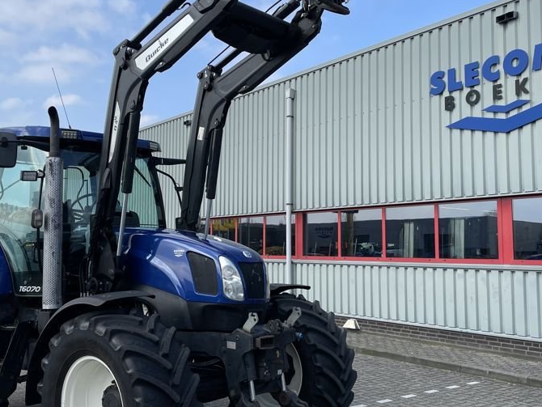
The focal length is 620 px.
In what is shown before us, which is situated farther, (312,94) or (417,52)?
(312,94)

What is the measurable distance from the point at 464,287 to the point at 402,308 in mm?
1251

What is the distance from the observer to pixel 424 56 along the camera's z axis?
1020 centimetres

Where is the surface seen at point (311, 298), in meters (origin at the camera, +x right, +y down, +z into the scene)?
(0.76, 1.84, 11.97)

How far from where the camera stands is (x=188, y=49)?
4.04m

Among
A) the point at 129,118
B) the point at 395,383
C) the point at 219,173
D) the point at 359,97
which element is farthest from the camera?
the point at 219,173

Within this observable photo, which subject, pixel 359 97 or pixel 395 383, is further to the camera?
pixel 359 97

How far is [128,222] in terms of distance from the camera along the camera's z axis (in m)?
4.96

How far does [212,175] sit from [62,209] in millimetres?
1210

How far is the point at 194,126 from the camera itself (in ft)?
17.0

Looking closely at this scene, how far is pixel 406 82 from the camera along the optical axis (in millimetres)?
10475

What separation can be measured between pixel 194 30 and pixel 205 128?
4.18ft

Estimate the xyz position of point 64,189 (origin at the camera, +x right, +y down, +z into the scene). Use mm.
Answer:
(-1648, -110, 4819)

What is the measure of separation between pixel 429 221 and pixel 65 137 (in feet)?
22.2

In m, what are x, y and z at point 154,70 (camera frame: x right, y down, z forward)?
(-0.80, -0.91, 4.20)

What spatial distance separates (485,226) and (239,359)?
6.37 m

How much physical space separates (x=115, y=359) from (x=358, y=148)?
8.33 metres

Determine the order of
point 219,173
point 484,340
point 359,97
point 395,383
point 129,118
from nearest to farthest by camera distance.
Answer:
point 129,118 → point 395,383 → point 484,340 → point 359,97 → point 219,173

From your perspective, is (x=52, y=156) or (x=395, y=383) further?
(x=395, y=383)

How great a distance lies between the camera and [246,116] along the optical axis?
13.7 m

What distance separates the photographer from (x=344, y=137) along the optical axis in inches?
453

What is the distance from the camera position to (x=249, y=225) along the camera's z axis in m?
13.7

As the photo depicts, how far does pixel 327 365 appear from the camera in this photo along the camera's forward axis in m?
4.65
